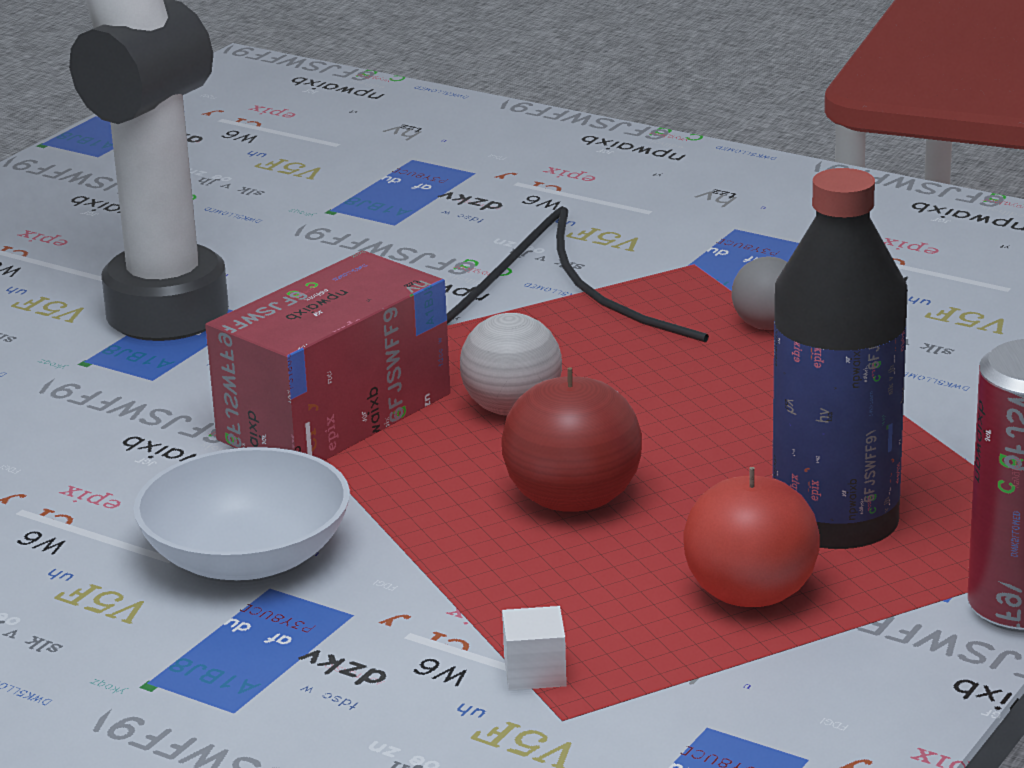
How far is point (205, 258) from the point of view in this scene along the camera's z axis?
161.4 cm

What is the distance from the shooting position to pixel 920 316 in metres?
1.591

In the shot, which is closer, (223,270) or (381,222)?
(223,270)

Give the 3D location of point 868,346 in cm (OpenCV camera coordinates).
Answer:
(17.3, -1.8, 130.7)

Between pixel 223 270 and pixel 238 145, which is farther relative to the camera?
pixel 238 145

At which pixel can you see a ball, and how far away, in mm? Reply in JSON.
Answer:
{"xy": [507, 360], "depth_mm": 1461}

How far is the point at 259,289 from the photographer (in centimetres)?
165.5

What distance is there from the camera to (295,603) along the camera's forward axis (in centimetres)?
133.0

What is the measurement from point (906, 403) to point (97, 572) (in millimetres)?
456

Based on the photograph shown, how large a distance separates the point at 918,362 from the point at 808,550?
0.282 meters

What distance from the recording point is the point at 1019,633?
128.4 cm

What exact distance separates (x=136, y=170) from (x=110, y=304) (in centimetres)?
8.8

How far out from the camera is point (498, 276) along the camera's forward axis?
5.429 feet

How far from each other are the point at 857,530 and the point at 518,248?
0.403m

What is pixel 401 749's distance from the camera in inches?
47.88

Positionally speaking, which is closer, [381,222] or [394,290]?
[394,290]

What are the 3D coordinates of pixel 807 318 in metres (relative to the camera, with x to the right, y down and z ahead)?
(0.143, -0.032, 1.305)

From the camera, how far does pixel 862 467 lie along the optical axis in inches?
52.64
